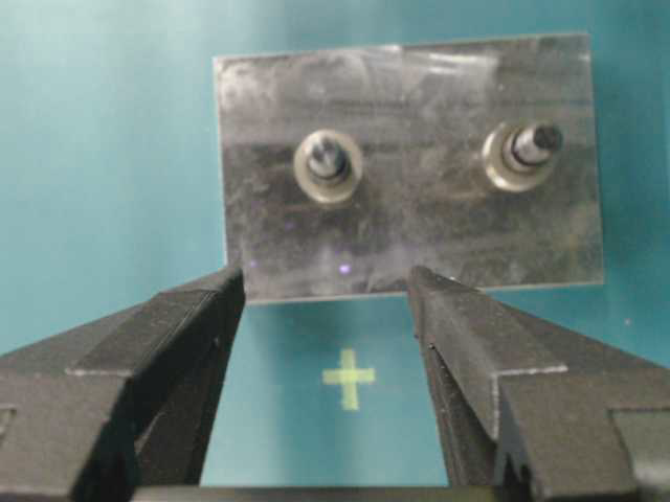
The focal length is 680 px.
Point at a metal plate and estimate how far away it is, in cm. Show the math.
Position in the image: (420, 107)
Endpoints: (224, 180), (594, 157)
Apparent size = sqrt((594 - 224)^2 + (180 - 157)^2) = 371 px
True size ≈ 14.5 cm
Distance = focal length * true size / apparent size = 680 * 14.5 / 371 = 26.6 cm
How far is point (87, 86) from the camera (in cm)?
29.8
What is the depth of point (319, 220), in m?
0.27
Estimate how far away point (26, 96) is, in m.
0.30
